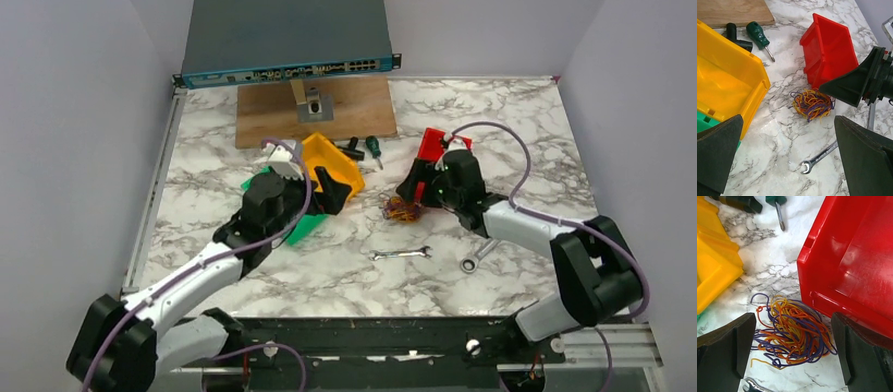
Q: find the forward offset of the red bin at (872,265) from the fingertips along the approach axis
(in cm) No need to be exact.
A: 6 cm
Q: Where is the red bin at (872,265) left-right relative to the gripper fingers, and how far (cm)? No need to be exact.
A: right 9 cm
